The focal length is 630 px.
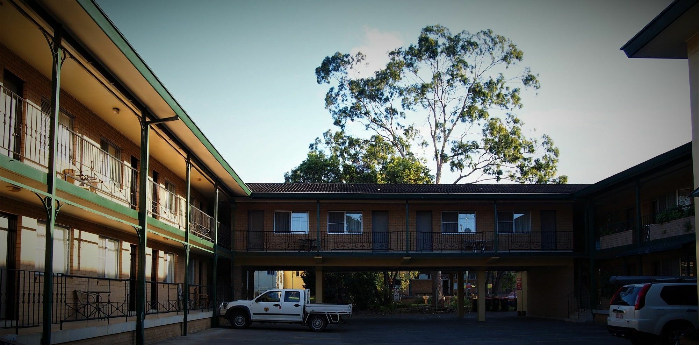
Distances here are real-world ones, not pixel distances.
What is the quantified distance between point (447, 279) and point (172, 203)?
4746 cm

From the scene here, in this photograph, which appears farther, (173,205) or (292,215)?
(292,215)

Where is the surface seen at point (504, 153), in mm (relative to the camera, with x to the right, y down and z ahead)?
(11452, -1404, 46594)

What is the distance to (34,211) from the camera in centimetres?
1409

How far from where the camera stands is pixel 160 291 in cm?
2270

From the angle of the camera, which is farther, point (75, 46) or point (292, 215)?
point (292, 215)

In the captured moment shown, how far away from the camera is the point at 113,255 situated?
18812 mm

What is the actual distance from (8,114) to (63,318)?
16.0 ft

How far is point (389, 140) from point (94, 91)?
34.9 m

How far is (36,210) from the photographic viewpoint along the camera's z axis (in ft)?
46.6

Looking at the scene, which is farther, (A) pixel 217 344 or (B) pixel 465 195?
(B) pixel 465 195

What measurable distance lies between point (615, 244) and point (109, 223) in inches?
797

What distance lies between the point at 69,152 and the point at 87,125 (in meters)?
2.67

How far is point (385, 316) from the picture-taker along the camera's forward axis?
122 ft

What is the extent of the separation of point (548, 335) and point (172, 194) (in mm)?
13841

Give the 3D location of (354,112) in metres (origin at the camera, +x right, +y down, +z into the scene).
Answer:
(0.42, -4.64, 48.69)

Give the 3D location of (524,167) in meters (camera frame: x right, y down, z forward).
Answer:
(13.06, -0.41, 47.28)

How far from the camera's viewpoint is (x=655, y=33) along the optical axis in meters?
14.8

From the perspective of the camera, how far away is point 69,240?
1587cm

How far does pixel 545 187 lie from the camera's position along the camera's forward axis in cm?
3388

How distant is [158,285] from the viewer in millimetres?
22453

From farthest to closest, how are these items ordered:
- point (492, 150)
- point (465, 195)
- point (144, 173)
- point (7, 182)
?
point (492, 150) > point (465, 195) > point (144, 173) > point (7, 182)

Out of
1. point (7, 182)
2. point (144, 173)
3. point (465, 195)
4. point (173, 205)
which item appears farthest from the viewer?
point (465, 195)
